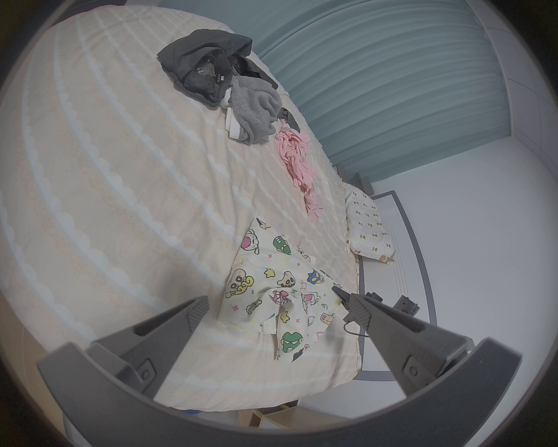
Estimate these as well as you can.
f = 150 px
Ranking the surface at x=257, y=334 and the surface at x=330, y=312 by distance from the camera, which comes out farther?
the surface at x=330, y=312
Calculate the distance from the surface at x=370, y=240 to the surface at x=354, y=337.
approx. 23 in
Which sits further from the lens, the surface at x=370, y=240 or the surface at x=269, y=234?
the surface at x=370, y=240
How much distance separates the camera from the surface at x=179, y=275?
approx. 7 in
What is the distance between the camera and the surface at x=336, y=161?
approx. 61 in
